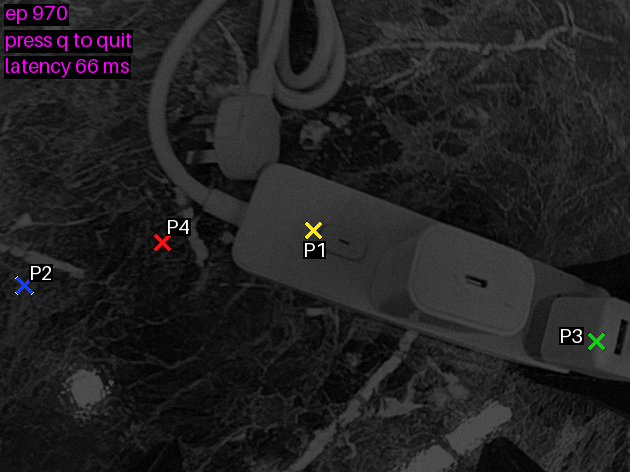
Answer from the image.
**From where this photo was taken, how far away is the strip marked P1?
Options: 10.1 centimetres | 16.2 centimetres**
16.2 centimetres

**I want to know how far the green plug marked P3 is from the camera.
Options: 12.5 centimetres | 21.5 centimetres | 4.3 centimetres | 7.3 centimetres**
12.5 centimetres

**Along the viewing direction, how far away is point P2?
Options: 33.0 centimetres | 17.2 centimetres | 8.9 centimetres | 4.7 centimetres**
17.2 centimetres

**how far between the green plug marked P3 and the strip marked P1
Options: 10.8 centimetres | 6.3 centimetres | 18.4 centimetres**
10.8 centimetres

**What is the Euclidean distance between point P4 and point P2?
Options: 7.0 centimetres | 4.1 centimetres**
7.0 centimetres

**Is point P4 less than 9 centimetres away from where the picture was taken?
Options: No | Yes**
No

